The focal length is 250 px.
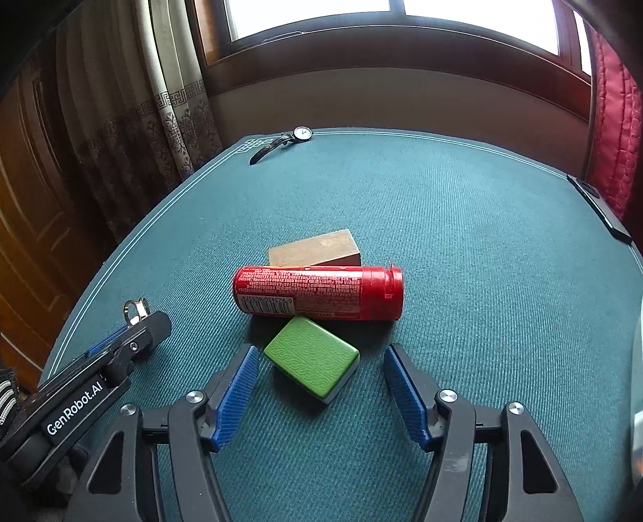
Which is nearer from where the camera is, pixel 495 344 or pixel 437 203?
pixel 495 344

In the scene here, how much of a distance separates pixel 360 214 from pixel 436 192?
86 mm

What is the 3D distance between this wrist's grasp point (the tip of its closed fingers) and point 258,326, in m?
0.047

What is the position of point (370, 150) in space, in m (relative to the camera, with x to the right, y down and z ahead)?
(0.064, -0.179, 0.297)

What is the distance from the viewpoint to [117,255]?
0.794 feet

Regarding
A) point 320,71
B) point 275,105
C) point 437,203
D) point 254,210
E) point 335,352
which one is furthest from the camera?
point 275,105

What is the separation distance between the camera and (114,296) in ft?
0.633

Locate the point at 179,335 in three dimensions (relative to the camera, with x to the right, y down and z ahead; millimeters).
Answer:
(-102, 37, 152)

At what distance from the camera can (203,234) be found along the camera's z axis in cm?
22.5

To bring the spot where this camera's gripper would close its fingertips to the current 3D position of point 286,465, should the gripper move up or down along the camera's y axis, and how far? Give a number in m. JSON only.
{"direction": "down", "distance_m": 0.052}

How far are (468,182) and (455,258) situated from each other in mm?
134

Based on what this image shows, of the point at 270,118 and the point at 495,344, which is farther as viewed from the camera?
the point at 270,118

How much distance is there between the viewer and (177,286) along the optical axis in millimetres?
183

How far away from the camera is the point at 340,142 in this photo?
33.2cm

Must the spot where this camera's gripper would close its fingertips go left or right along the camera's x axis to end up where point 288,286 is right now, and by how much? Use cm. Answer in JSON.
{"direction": "left", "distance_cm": 1.8}

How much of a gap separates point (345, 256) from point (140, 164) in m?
0.847

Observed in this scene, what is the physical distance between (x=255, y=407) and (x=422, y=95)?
61.5cm

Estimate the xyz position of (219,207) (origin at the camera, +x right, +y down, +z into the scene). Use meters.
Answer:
(-0.118, -0.085, 0.255)

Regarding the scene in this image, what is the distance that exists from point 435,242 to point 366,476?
160mm

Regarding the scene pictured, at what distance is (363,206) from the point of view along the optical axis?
211 millimetres

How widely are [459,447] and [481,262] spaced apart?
144 mm

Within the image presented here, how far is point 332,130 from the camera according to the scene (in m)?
0.384

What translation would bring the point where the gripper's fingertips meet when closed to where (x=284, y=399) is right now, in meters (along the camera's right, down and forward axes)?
(-0.021, 0.024, -0.012)

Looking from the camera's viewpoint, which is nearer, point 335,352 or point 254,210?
point 335,352

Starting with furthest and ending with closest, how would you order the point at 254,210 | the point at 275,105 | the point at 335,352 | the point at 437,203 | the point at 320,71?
the point at 275,105 → the point at 320,71 → the point at 254,210 → the point at 437,203 → the point at 335,352

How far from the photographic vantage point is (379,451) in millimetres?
94

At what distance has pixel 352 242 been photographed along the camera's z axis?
163 millimetres
